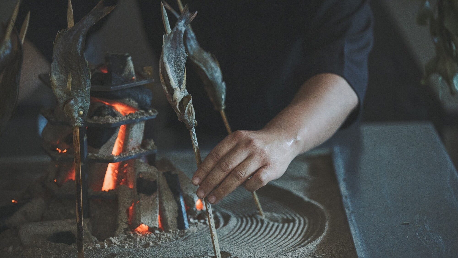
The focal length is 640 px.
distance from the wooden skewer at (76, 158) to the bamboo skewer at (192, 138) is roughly 6.8 inches
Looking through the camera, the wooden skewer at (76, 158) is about 36.2 inches away.
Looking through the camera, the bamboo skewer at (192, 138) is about 37.6 inches away.
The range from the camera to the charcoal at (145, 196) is 41.3 inches.
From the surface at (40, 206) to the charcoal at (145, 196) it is 7.2 inches.
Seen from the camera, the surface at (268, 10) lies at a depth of 57.0 inches.
